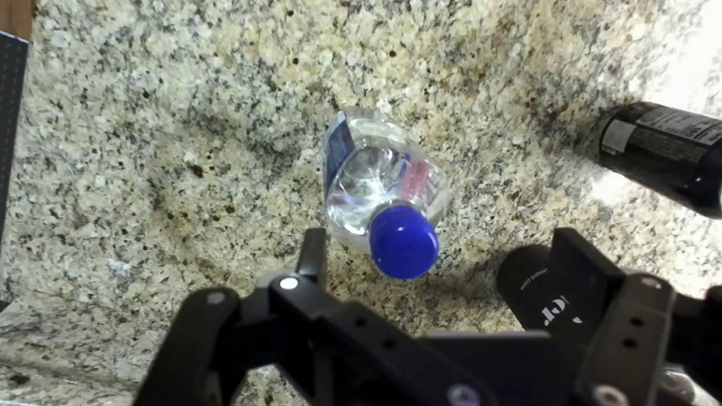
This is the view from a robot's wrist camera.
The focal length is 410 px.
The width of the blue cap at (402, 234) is 1.2 inches.
